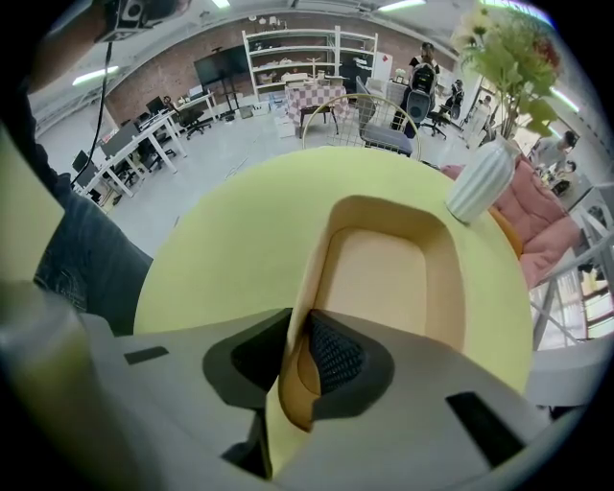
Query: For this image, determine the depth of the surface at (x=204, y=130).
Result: 2.57 m
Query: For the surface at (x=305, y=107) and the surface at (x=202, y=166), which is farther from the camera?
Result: the surface at (x=202, y=166)
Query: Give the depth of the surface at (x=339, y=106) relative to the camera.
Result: 1.43 m
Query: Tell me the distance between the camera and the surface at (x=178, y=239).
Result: 0.16 m
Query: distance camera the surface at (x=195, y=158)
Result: 1.83 m
